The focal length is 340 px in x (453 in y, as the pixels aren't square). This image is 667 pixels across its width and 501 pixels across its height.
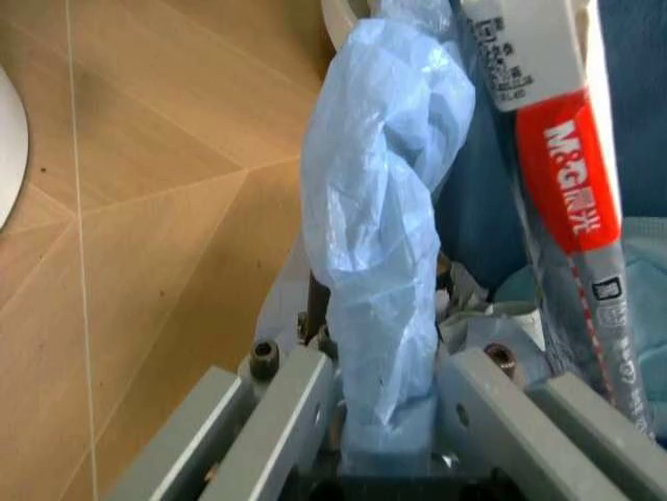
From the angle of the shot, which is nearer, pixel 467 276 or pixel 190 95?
pixel 467 276

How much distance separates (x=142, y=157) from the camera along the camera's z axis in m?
0.431

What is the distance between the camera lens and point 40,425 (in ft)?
1.047

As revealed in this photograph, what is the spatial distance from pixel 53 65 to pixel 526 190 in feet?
1.938

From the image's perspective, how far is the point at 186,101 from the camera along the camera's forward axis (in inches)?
18.57

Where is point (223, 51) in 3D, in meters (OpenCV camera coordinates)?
(-0.163, -0.229, 0.514)

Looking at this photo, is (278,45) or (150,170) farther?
(278,45)

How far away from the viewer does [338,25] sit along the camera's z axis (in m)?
0.459

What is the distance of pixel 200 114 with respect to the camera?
18.44 inches

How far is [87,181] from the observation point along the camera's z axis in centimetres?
40.9

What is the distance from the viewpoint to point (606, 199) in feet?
0.292

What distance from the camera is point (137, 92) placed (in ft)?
1.523

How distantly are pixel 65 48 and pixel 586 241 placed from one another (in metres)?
0.617

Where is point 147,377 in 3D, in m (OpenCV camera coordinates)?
(-0.189, 0.098, 0.348)

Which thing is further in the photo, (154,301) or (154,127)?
(154,127)

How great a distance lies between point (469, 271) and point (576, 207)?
0.400ft

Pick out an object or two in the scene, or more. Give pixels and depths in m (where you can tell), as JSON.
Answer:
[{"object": "light-blue plastic bag", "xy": [379, 240]}, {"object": "red-and-white tube", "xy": [563, 199], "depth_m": 0.091}]
